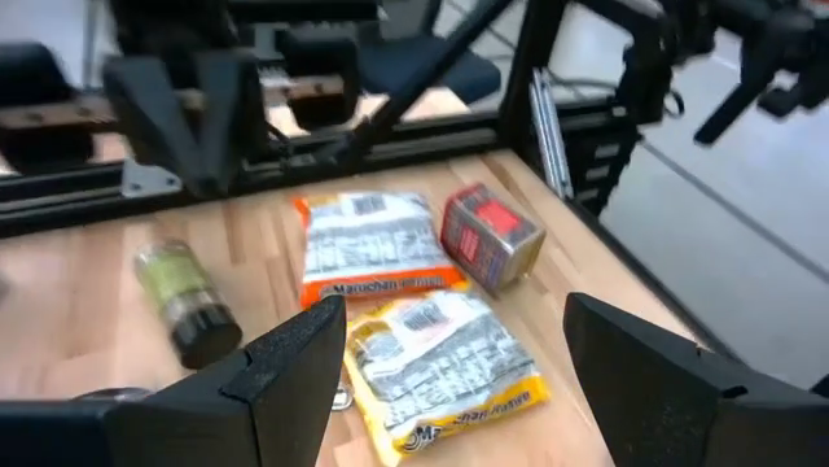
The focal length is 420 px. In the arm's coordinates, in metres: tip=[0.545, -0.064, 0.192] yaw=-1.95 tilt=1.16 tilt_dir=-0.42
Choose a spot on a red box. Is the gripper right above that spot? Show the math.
Red box: pixel (490, 236)
Going straight down, the gripper lands: below the picture
Gap right in the picture ≈ 0.063 m
Gap up in the picture ≈ 0.190 m
Picture right, in the arm's axes = (cos(yaw), sin(yaw)) = (cos(-1.95), sin(-1.95)) = (-0.370, -0.929)
Picture up, in the arm's axes = (-sin(yaw), cos(yaw)) = (0.929, -0.370)
Move = gap right × picture right + gap up × picture up = 0.063 × (-0.370, -0.929) + 0.190 × (0.929, -0.370) = (0.153, -0.129) m
New position = tip + move = (0.545, -0.064) + (0.153, -0.129) = (0.698, -0.193) m
Distance to move = √(0.153² + (-0.129)²) = 0.200 m
Lined up (within 0.02 m)? 0.200 ≥ 0.02, so no
